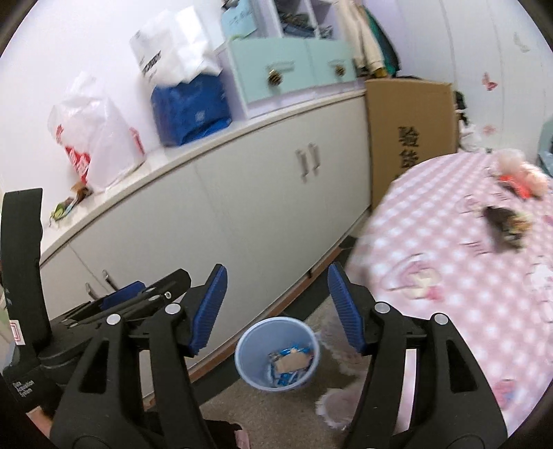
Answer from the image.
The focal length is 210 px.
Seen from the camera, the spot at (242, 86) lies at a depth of 602 mm.
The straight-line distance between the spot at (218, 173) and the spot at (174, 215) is 156 mm.
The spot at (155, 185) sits 427 mm from the camera.
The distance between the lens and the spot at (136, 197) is 401 mm.
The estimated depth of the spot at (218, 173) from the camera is 534 mm.
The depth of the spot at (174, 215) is 481 mm.
